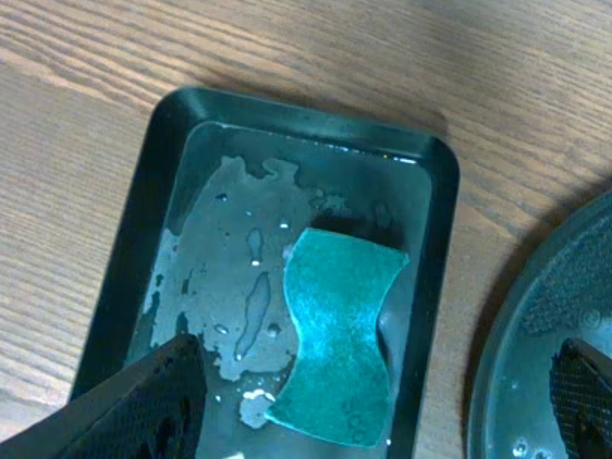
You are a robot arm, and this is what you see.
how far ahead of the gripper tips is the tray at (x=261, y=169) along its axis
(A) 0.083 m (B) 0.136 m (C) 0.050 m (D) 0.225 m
(D)
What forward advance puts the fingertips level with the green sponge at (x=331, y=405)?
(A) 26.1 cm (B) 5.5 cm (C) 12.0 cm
(C)
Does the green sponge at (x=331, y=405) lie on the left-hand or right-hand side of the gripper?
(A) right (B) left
(B)
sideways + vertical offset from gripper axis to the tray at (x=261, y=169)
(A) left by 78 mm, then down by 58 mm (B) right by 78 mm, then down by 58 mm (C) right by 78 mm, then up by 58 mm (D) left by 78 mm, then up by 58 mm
(A)
